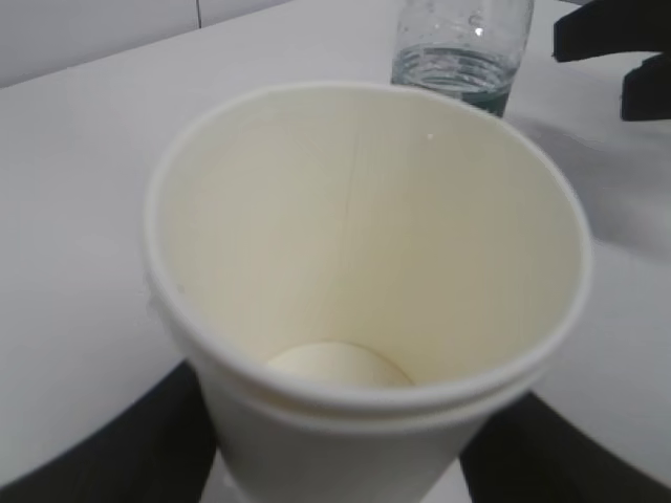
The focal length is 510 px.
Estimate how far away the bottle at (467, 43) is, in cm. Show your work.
Real size ≈ 5.9 cm
Edges: (398, 23), (521, 60)
Size in pixels = √((521 − 398)² + (60 − 23)²) = 128 px
Depth = focal length × real size / size in pixels = 510 × 5.9 / 128 = 23.5 cm
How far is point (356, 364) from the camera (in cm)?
16.1
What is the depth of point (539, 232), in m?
0.10
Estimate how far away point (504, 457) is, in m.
0.09
